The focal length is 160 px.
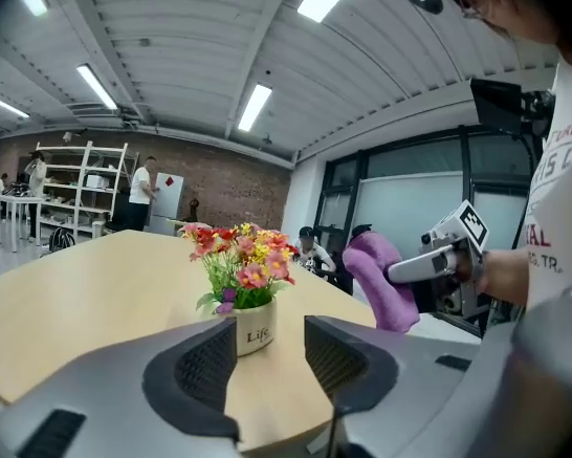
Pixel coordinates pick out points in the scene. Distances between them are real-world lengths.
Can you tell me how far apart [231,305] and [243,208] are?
3.973m

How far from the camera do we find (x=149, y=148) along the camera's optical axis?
9.093 ft

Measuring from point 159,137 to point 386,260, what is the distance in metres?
4.663

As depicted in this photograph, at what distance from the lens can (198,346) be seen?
55 mm

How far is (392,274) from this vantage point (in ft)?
0.542

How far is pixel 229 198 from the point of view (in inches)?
149.39

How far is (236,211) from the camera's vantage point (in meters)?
3.900

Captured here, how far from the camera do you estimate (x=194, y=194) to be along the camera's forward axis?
340.0 centimetres

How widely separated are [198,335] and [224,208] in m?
4.024

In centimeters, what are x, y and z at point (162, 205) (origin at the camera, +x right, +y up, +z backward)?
(-240.9, 49.7, -260.9)

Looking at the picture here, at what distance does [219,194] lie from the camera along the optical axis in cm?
367.0

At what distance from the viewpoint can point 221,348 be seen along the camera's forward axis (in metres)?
0.063

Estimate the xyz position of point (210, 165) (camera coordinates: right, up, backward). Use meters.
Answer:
(-1.818, 1.588, -3.493)

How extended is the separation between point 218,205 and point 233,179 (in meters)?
0.756

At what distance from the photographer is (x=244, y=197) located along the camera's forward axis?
3.955 m

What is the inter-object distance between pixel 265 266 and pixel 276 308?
4.83 inches

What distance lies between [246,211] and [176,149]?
2.329 metres

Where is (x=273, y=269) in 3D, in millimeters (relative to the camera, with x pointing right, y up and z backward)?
(-13, -46, -173)
